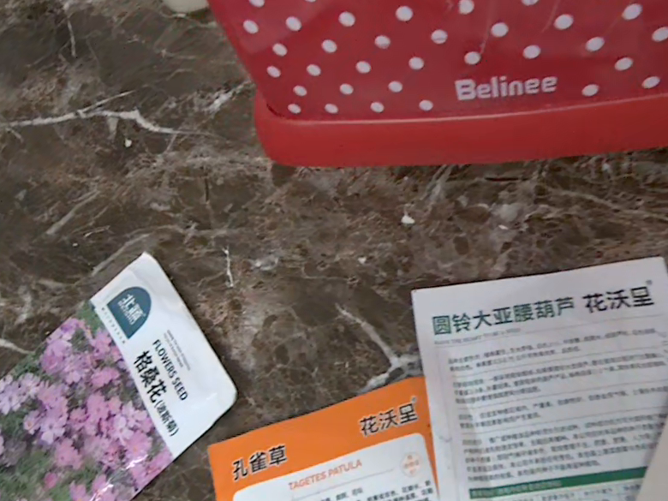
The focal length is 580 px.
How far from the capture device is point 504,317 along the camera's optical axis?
0.834 feet

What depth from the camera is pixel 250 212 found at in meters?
0.34

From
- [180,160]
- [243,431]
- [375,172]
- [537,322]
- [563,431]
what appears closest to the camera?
[563,431]

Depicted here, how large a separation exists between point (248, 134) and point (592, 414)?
251 millimetres

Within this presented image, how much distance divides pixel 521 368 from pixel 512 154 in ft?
0.32

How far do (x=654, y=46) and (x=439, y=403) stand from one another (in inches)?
6.22

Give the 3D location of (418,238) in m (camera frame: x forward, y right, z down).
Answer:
(0.298, 0.045, -0.004)

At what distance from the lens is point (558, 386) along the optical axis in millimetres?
233

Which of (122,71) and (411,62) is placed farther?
(122,71)

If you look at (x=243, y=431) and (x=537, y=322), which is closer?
(x=537, y=322)

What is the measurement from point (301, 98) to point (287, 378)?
0.13m

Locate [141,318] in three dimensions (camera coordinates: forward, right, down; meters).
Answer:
(0.324, -0.105, 0.037)

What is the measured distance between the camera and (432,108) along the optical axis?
27.5cm

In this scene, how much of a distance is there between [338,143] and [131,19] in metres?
0.25

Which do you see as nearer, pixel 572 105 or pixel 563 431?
pixel 563 431

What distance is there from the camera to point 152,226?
1.191 feet

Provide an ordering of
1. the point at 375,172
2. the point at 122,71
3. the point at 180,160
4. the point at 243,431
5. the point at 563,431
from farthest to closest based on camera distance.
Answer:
the point at 122,71 > the point at 180,160 > the point at 375,172 > the point at 243,431 > the point at 563,431

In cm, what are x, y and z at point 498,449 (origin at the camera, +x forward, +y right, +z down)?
(23.1, 7.0, 7.9)

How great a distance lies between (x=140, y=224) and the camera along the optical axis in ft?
1.20

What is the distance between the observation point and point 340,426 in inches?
10.13

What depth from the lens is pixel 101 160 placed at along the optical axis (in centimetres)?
40.3

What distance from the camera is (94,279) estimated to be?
358mm

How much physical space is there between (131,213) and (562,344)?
0.27 m
